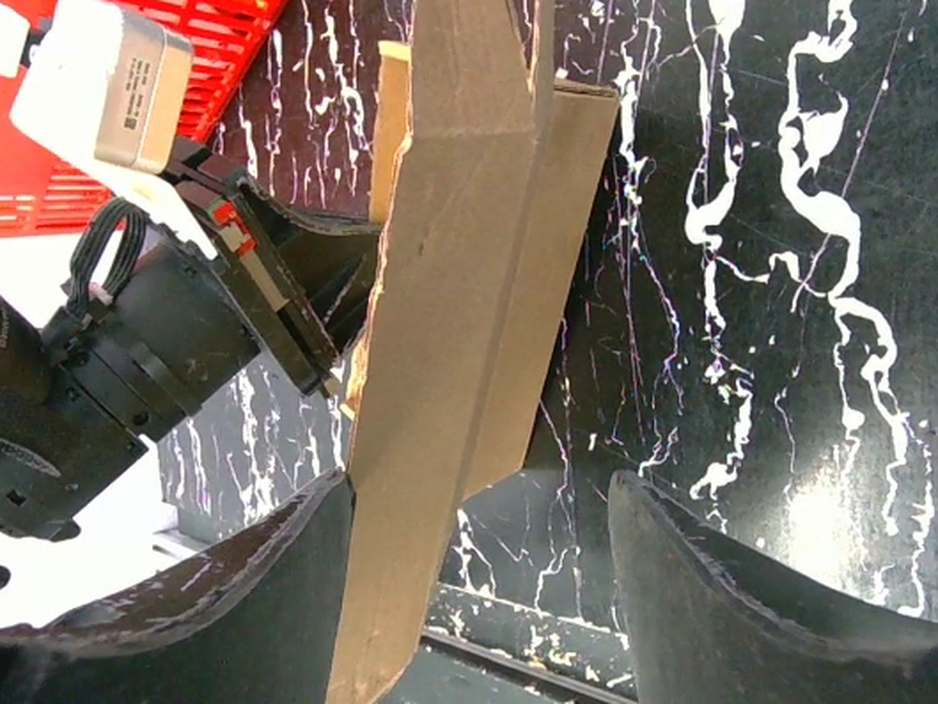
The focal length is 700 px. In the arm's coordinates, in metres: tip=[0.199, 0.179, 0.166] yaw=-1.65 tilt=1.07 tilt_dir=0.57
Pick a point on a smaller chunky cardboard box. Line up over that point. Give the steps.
Smaller chunky cardboard box: pixel (467, 172)
Going straight down, the gripper lands at: (802, 427)
Error right in the image ≈ -0.002 m
Error up in the image ≈ 0.067 m
Image right, in the arm's axes = (cos(yaw), sin(yaw)) = (cos(-1.65), sin(-1.65)) = (-0.079, -0.997)
Image up, in the arm's axes = (-sin(yaw), cos(yaw)) = (0.997, -0.079)
Move = error right × image right + error up × image up = -0.002 × (-0.079, -0.997) + 0.067 × (0.997, -0.079) = (0.067, -0.003) m
Goal = tip + move = (0.199, 0.179) + (0.067, -0.003) = (0.266, 0.176) m
Distance to move = √(0.067² + (-0.003)²) = 0.067 m
Already lined up (within 0.02 m)? 0.067 ≥ 0.02, so no
